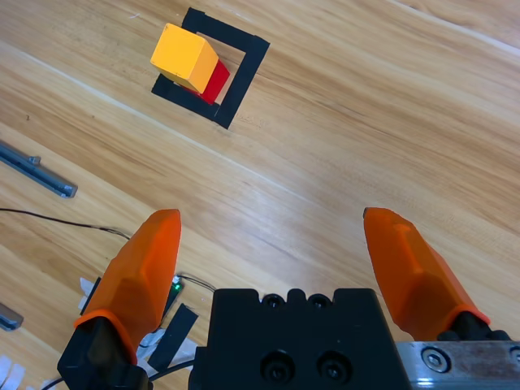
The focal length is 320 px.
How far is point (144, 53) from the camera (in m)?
0.363
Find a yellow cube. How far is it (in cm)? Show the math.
Location: (184, 57)
Edge pixels: (157, 45), (213, 71)
Size in pixels = √((213 - 157)² + (71 - 45)²) = 62 px
True size ≈ 5.3 cm
Depth = focal length × true size / size in pixels = 320 × 5.3 / 62 = 27.4 cm
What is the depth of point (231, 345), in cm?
7.0
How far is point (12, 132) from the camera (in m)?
0.397
